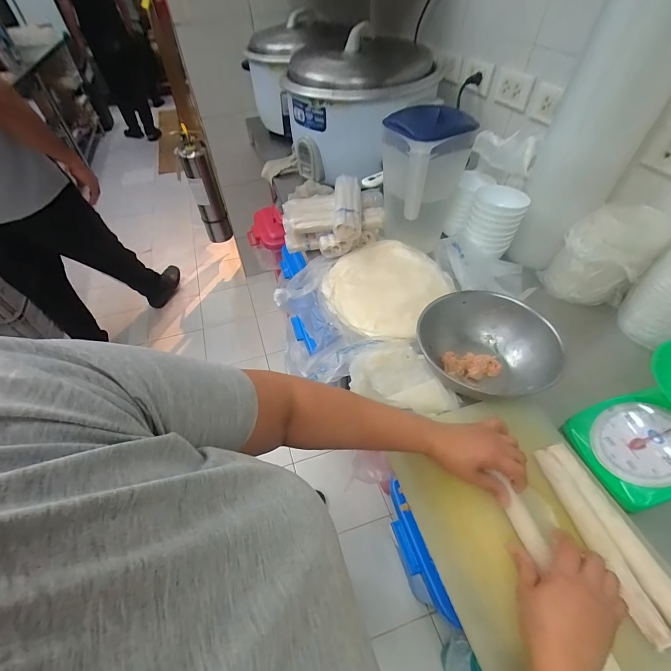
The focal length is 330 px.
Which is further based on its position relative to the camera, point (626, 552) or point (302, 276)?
point (302, 276)

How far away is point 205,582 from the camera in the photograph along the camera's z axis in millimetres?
152

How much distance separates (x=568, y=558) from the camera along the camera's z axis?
1.098ft

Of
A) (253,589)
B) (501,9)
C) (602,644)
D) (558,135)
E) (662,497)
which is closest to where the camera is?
(253,589)

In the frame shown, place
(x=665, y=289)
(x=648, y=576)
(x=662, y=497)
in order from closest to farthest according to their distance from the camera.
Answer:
(x=648, y=576) < (x=662, y=497) < (x=665, y=289)

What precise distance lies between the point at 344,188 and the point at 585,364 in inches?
27.53

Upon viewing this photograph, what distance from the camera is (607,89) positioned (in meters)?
0.57

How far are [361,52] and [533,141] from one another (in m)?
0.51

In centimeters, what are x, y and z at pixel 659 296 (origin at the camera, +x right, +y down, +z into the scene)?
(56.2, -6.6, 59.0)

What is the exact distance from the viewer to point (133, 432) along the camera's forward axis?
0.593ft

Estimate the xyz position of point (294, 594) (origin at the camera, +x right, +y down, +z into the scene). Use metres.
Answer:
(-0.023, 0.142, 0.174)

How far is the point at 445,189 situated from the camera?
0.69 m

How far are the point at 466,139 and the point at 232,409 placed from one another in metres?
0.65

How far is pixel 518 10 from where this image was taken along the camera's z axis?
1106 mm

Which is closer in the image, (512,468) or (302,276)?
(512,468)

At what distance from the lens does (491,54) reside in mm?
1193

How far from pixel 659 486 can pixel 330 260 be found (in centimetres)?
67.9

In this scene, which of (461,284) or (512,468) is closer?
(512,468)

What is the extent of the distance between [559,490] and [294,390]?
377 millimetres

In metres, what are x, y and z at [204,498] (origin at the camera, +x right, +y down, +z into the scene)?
(-0.074, 0.092, 0.180)

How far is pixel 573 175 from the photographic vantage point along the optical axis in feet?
2.19

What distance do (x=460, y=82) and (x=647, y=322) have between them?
91.4 cm

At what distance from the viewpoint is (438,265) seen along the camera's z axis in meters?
0.78
